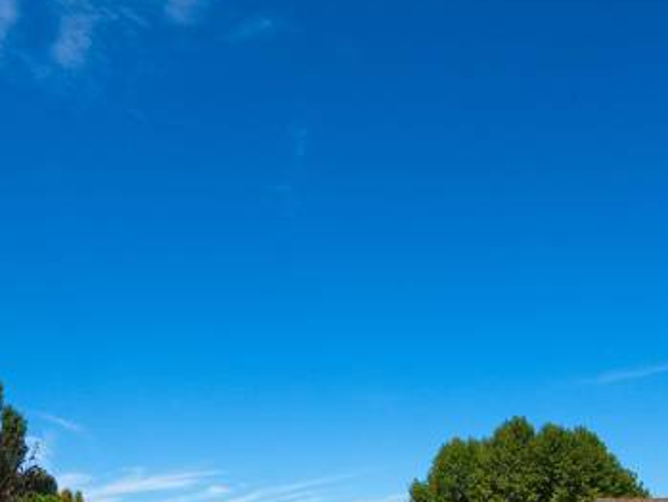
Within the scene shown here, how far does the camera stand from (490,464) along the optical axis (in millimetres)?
53925

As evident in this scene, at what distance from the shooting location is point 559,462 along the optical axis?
52.2 metres

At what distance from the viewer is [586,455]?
172 ft

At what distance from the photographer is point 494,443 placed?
183ft
